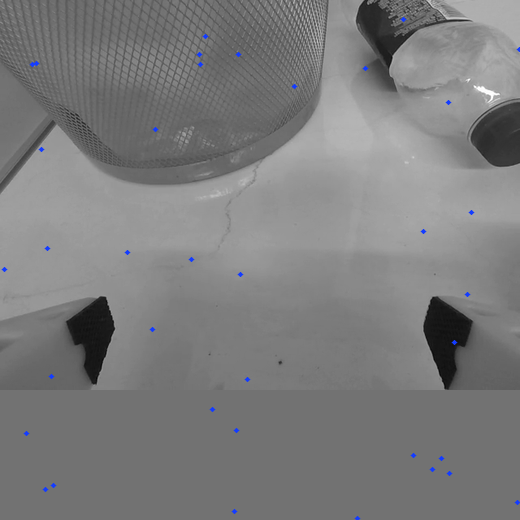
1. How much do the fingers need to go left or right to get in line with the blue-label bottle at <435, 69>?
Right: 100mm
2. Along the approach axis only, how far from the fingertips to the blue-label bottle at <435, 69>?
Approximately 129mm
